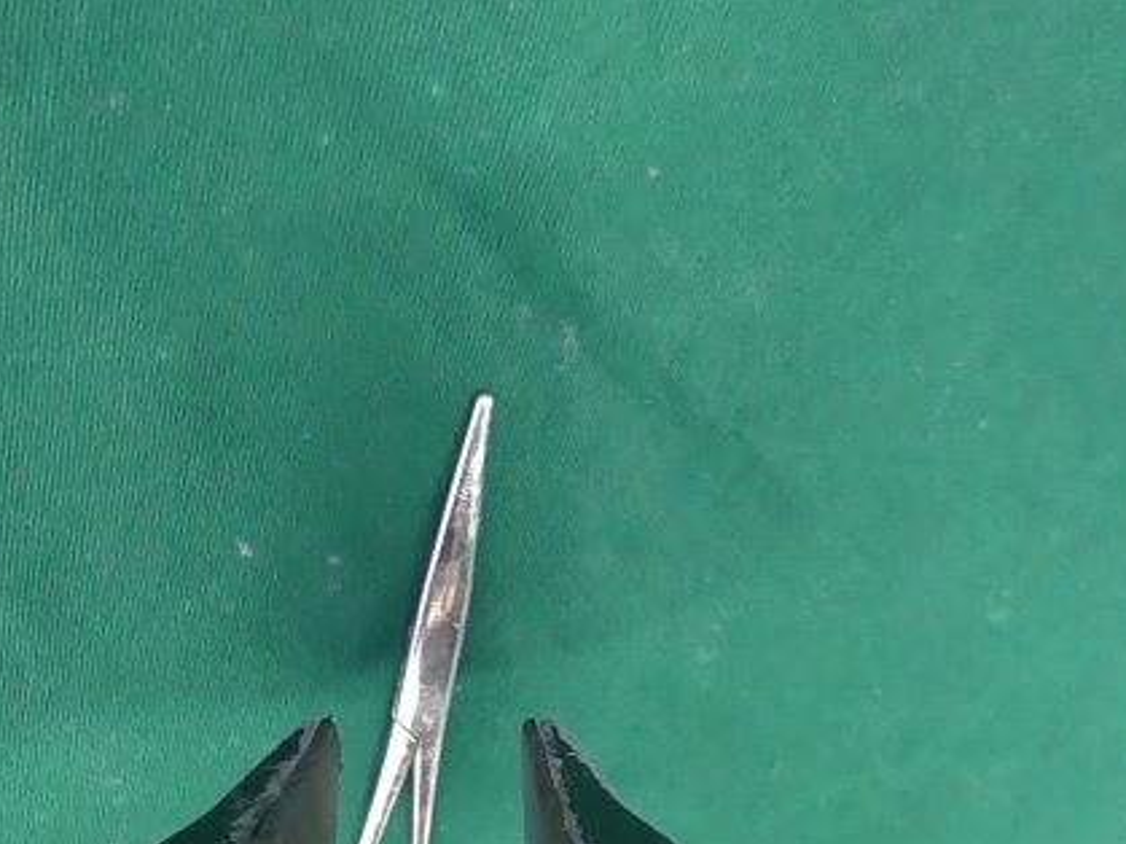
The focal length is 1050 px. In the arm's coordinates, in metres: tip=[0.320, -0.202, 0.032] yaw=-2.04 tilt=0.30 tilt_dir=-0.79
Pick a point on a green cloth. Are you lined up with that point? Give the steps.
Green cloth: pixel (81, 264)
Where the gripper would land: (426, 667)
Error right in the image: about -0.040 m
Error up in the image: about 0.063 m
Image right, in the arm's axes = (cos(yaw), sin(yaw)) = (cos(-2.04), sin(-2.04)) = (-0.452, -0.892)
Image up, in the arm's axes = (-sin(yaw), cos(yaw)) = (0.892, -0.452)
Move = error right * image right + error up * image up = -0.040 * (-0.452, -0.892) + 0.063 * (0.892, -0.452) = (0.074, 0.007) m
New position = tip + move = (0.320, -0.202) + (0.074, 0.007) = (0.394, -0.195) m
Distance to move = sqrt(0.074^2 + 0.007^2) = 0.074 m
Lined up (within 0.02 m)? 0.074 >= 0.02, so no
